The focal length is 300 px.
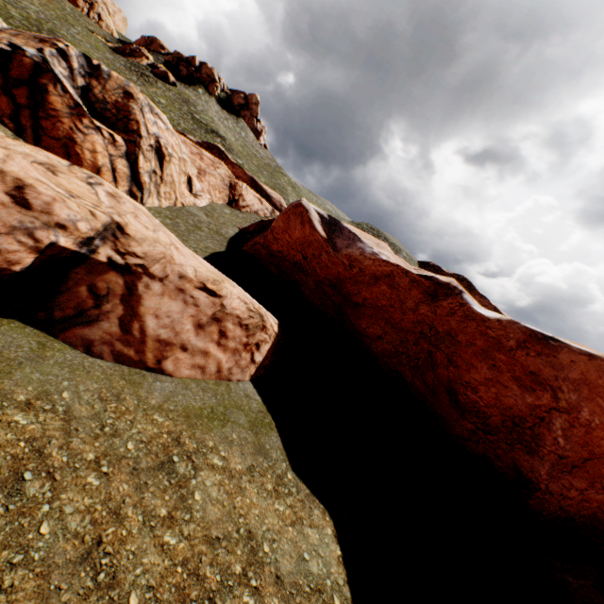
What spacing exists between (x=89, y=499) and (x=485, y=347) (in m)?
15.1

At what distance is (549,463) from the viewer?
43.8 ft

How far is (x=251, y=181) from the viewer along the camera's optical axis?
35719 mm

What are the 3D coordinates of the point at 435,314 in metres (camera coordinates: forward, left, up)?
(15.65, -6.92, -0.66)

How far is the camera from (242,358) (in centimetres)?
1202

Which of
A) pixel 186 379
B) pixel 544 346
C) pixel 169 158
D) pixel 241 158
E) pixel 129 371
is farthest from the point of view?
pixel 241 158

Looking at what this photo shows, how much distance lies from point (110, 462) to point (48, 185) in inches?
317

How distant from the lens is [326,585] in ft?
24.9

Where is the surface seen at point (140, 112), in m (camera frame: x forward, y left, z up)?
(19.09, 10.23, 11.96)

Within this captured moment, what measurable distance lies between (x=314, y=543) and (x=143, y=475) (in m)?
4.93

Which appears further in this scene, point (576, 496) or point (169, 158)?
point (169, 158)

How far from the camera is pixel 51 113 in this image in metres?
15.1

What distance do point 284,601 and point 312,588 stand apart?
864 mm

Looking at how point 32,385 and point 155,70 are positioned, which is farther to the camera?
point 155,70

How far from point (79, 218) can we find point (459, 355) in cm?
1644

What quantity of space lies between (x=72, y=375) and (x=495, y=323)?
16.0m

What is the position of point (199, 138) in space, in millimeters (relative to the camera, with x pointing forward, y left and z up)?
(44062, 14940, 23890)

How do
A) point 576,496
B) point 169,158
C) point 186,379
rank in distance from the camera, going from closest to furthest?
point 186,379 → point 576,496 → point 169,158

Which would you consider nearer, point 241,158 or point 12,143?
point 12,143

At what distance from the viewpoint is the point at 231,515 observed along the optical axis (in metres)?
7.71

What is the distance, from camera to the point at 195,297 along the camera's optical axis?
1137 cm

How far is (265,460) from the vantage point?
9547 mm

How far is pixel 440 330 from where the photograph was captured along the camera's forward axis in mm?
15609
